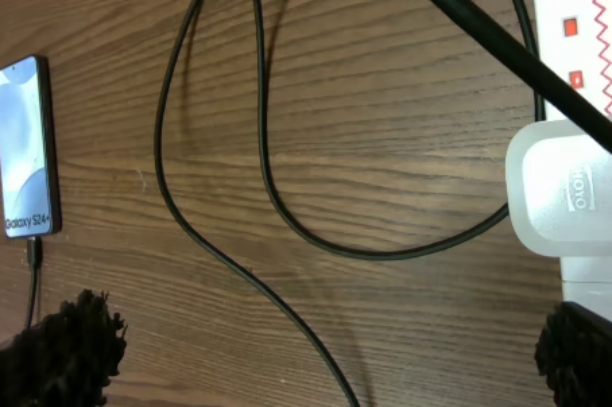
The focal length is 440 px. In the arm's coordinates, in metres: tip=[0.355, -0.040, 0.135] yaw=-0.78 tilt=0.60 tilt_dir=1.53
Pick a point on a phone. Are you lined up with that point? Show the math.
Phone: pixel (22, 82)
Going straight down, the gripper lands at: (458, 231)
Error right in the image ≈ -0.381 m
Error up in the image ≈ 0.104 m
Image right, in the arm's axes = (cos(yaw), sin(yaw)) = (cos(-0.78), sin(-0.78)) = (0.711, -0.703)
Image up, in the arm's axes = (-sin(yaw), cos(yaw)) = (0.703, 0.711)
Move = error right × image right + error up × image up = -0.381 × (0.711, -0.703) + 0.104 × (0.703, 0.711) = (-0.198, 0.342) m
Target = tip + move = (0.355, -0.040) + (-0.198, 0.342) = (0.157, 0.302) m
Distance to move = √((-0.198)² + 0.342²) = 0.395 m
Lined up (within 0.02 m)? 0.395 ≥ 0.02, so no
